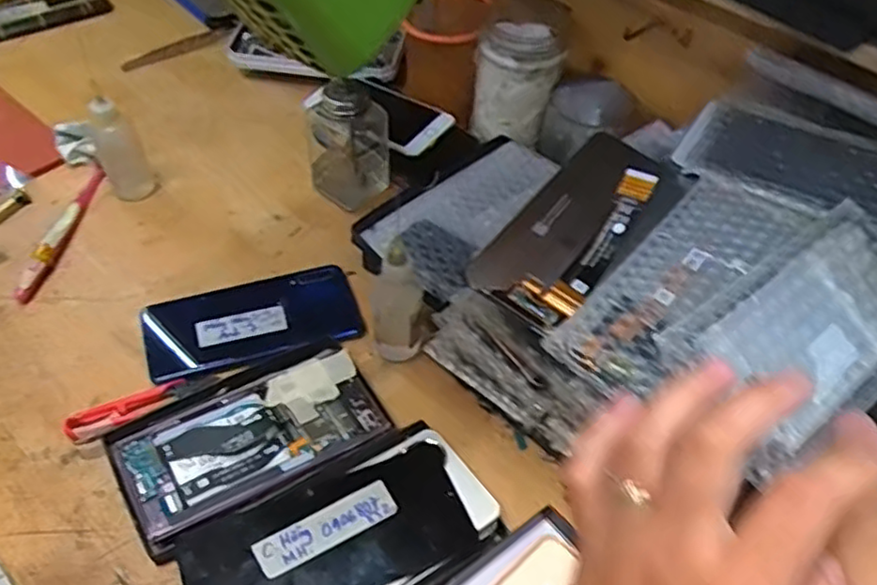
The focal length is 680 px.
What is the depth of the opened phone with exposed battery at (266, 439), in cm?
44.4
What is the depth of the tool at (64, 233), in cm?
56.0
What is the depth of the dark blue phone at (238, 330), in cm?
51.3
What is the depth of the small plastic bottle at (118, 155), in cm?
57.4
